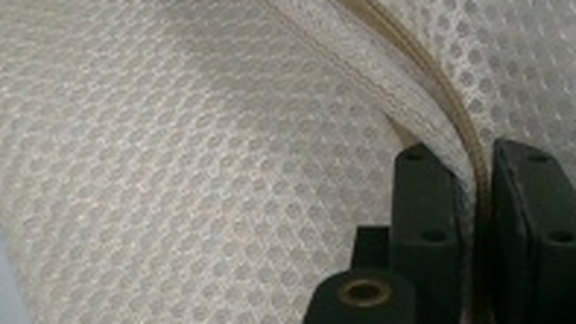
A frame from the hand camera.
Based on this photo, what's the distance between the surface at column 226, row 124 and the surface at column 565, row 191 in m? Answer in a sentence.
The Euclidean distance from the surface at column 226, row 124 to the surface at column 565, row 191 measures 0.061 m.
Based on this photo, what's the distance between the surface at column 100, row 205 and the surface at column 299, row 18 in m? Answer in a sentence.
The Euclidean distance from the surface at column 100, row 205 to the surface at column 299, row 18 measures 0.046 m.
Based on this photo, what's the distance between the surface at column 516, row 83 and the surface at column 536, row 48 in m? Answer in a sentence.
The Euclidean distance from the surface at column 516, row 83 to the surface at column 536, row 48 measures 0.006 m.
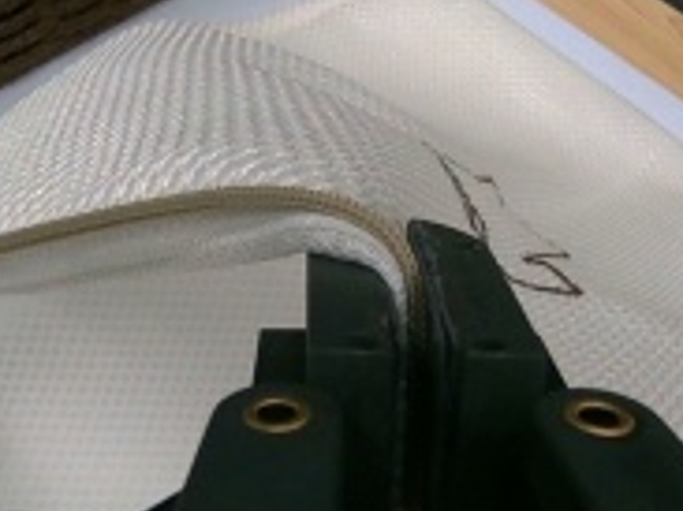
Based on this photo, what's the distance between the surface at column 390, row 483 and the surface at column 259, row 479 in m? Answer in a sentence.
The Euclidean distance from the surface at column 390, row 483 to the surface at column 259, row 479 measures 0.023 m.
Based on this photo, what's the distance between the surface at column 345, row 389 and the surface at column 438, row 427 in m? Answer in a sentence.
The Euclidean distance from the surface at column 345, row 389 to the surface at column 438, row 427 measures 0.010 m.
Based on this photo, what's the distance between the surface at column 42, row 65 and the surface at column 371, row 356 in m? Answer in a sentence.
The Euclidean distance from the surface at column 42, row 65 to the surface at column 371, row 356 measures 0.285 m.
